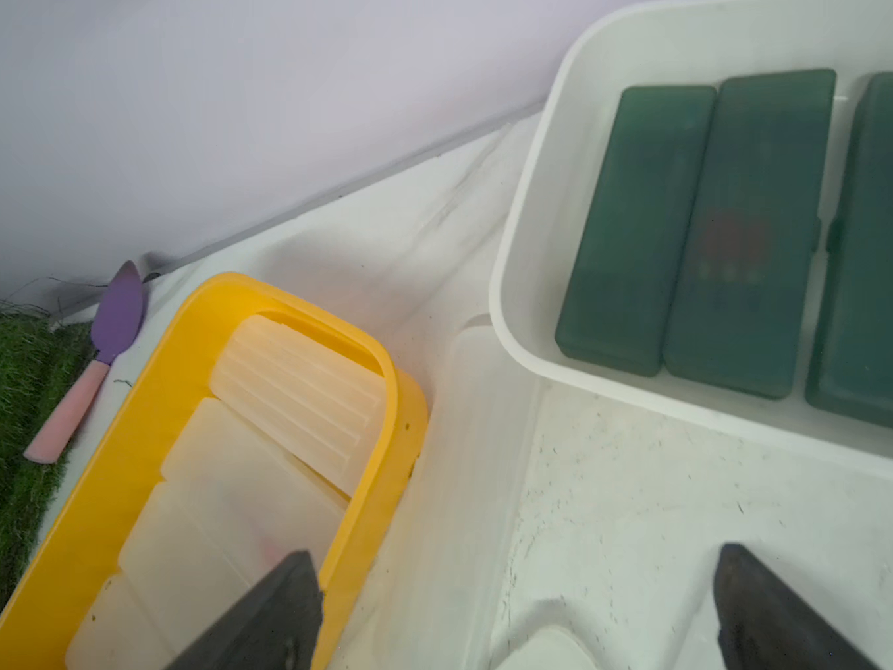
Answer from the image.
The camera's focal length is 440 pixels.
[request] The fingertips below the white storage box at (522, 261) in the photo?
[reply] Yes.
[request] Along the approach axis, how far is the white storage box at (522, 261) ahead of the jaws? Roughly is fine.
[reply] Around 0.21 metres forward.
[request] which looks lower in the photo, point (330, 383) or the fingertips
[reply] The fingertips are lower in the photo.
